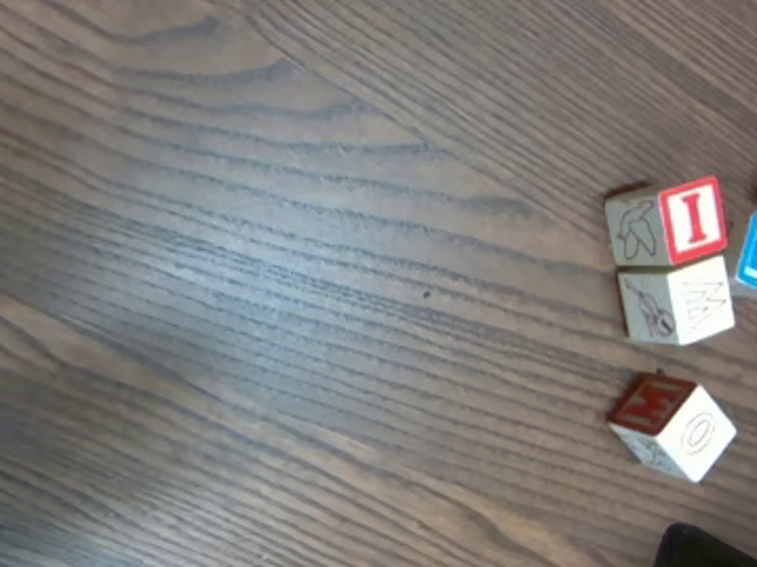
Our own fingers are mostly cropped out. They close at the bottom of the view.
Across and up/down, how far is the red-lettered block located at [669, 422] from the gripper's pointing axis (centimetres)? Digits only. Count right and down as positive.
+15.7, +8.6
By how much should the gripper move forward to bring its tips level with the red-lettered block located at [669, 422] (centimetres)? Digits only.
15.8
